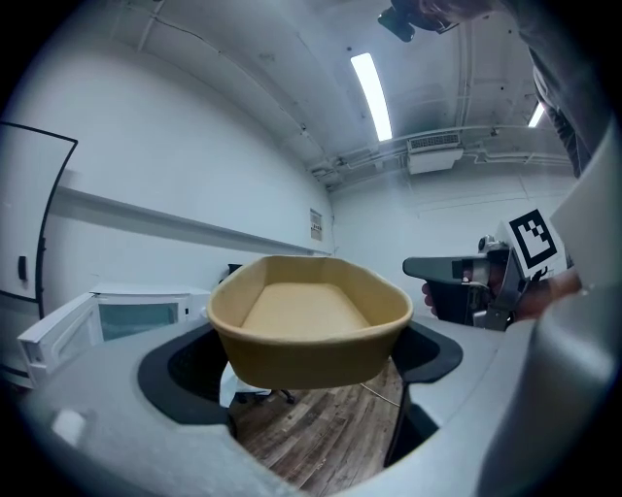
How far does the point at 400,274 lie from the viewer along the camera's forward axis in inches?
95.75

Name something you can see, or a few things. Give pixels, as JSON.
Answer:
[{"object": "microwave", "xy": [106, 319]}, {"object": "food container", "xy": [309, 328]}]

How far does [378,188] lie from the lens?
2.80m

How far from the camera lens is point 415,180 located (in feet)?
7.89

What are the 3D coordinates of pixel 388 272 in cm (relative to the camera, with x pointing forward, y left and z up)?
(255.7, -146.1, -48.0)

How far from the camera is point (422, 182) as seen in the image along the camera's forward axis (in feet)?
7.66

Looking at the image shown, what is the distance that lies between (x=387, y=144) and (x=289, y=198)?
198.1 centimetres

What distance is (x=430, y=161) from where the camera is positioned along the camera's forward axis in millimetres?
1935

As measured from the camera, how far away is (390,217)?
2.64m

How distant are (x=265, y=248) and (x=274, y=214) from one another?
458 mm

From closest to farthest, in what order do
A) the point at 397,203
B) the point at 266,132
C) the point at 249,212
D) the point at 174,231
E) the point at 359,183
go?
the point at 174,231 → the point at 249,212 → the point at 266,132 → the point at 397,203 → the point at 359,183

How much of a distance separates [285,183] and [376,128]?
1461mm

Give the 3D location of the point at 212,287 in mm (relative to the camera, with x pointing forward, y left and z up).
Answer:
(1181, 907, -379)

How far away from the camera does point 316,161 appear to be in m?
2.50

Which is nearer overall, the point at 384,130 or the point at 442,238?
the point at 384,130

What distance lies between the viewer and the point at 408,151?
76.86 inches

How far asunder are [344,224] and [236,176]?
235.5 centimetres

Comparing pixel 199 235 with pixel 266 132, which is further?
pixel 266 132
